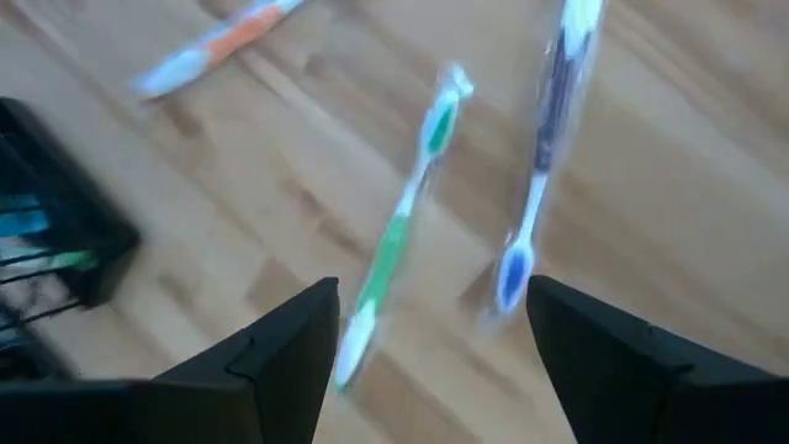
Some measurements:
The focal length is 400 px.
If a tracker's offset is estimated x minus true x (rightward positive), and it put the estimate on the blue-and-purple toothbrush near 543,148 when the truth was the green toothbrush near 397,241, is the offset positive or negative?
positive

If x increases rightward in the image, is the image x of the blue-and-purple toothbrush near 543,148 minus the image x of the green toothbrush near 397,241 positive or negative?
positive

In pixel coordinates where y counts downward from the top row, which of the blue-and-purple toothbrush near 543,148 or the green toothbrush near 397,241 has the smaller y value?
the blue-and-purple toothbrush

